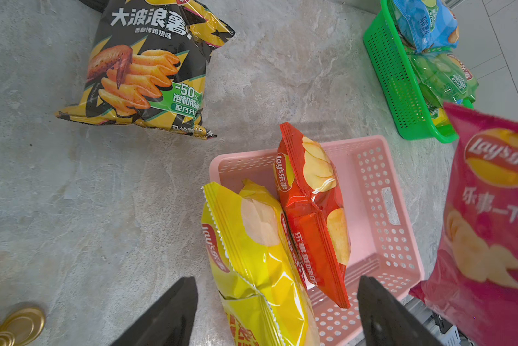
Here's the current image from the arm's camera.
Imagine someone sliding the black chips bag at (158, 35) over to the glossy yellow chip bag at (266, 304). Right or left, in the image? right
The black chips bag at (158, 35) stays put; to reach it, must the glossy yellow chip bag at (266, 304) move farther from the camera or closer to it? farther
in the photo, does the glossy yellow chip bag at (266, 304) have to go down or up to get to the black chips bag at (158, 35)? up
